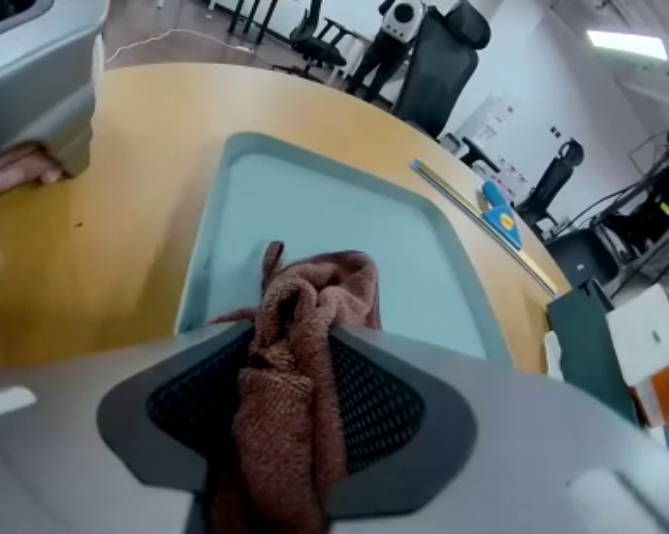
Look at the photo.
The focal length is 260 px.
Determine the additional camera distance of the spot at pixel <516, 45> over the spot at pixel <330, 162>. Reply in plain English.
About 2.178 m.

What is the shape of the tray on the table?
Rectangular with rounded corners

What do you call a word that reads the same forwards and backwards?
A palindrome

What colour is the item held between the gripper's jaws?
Reddish brown

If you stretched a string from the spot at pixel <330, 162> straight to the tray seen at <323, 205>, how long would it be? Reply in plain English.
Approximately 0.049 m.

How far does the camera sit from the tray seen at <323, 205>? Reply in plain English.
I'd say 0.201 m.

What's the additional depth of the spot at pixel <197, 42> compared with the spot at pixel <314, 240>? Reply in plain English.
The spot at pixel <197, 42> is 1.577 m farther back.

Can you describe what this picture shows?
A gripper holds a brown cloth over a pale blue-green tray on a wooden-coloured table, with office chairs in the room behind.

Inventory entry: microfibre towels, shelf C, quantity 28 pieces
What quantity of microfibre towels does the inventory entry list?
The entry lists 28 pieces.

